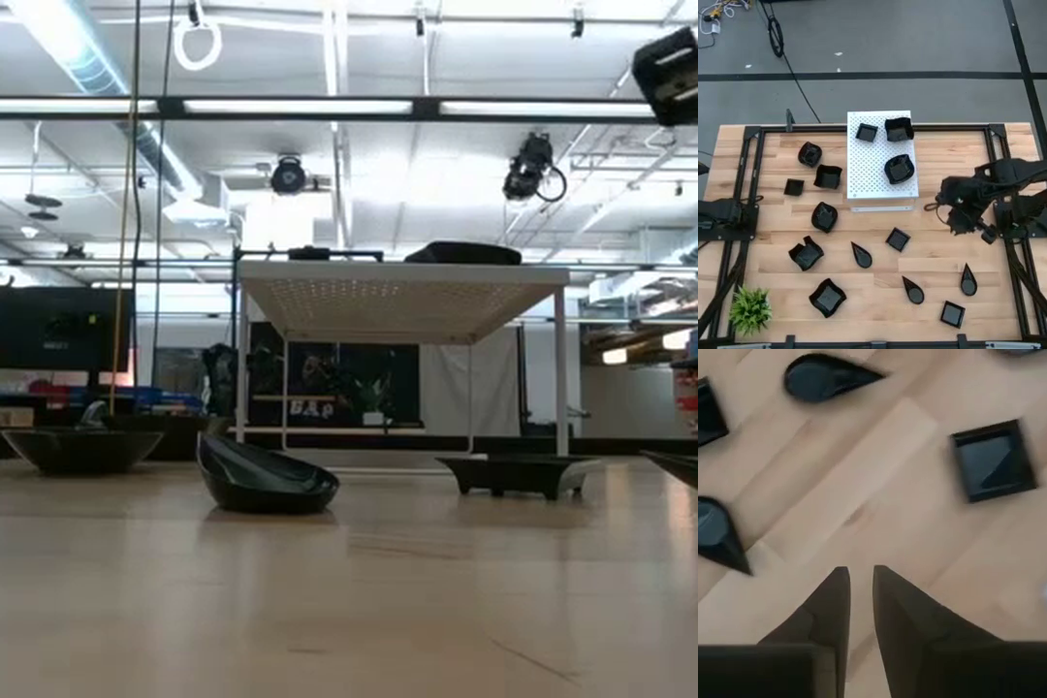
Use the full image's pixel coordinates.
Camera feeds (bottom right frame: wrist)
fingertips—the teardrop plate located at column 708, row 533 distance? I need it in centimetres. 19.9
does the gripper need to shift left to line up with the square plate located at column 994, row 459 No
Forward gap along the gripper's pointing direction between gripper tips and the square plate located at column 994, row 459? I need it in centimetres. 17.1
